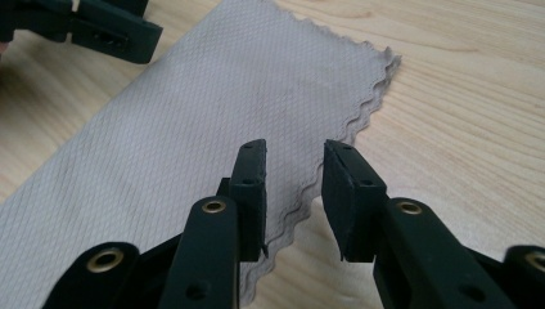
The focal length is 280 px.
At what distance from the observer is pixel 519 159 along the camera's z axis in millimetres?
125

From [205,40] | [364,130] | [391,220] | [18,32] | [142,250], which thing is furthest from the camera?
[18,32]

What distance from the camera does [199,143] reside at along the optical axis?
144mm

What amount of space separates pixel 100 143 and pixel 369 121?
141mm

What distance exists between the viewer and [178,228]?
0.12m

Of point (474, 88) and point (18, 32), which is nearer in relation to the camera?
point (474, 88)

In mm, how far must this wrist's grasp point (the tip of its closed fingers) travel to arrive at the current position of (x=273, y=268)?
40

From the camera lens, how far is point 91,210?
132 mm

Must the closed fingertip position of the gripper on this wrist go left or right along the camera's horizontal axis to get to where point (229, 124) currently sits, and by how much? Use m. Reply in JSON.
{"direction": "left", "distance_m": 0.031}

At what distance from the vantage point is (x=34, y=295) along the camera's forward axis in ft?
0.38

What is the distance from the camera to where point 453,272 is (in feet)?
0.17

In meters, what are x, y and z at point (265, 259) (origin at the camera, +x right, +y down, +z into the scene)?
(-0.003, 0.043, 0.114)

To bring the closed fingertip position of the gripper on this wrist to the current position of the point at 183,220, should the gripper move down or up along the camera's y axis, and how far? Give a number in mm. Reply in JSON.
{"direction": "down", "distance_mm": 23}

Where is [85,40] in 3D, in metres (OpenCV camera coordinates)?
(-0.093, -0.057, 0.138)

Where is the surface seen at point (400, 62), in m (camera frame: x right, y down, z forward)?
(0.071, -0.051, 0.154)

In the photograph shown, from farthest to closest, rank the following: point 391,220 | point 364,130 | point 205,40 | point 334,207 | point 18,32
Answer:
point 18,32, point 205,40, point 364,130, point 334,207, point 391,220

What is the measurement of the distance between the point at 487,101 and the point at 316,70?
0.291 feet

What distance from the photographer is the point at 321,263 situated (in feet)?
0.37

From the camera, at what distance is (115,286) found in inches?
2.01

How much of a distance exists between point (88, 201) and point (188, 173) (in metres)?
0.05

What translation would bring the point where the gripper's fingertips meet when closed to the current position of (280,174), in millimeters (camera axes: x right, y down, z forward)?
(-5, 3, 20)

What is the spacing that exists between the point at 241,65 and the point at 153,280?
13.5 centimetres

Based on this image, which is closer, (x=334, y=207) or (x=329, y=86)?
(x=334, y=207)

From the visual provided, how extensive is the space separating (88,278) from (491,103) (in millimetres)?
177

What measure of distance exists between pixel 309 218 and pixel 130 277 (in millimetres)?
80

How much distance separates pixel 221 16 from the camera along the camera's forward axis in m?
0.19

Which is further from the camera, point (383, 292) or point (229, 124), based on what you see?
point (229, 124)
